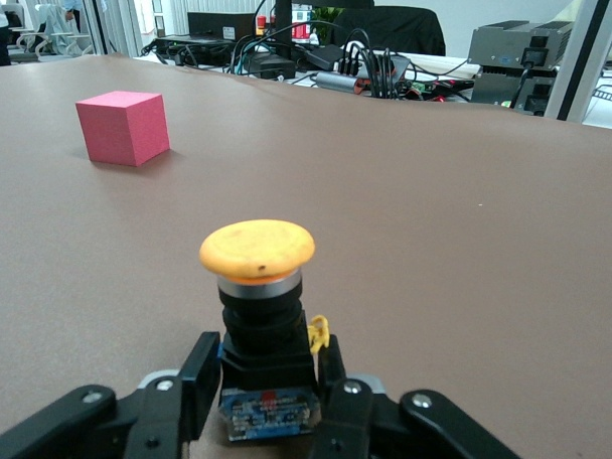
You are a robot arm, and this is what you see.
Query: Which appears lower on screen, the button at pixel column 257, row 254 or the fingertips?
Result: the fingertips
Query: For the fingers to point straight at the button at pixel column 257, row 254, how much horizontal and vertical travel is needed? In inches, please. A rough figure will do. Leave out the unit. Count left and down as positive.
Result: (0, -2)
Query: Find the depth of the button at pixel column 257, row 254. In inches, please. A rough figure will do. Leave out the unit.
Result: 5
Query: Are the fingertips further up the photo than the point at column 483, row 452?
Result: yes
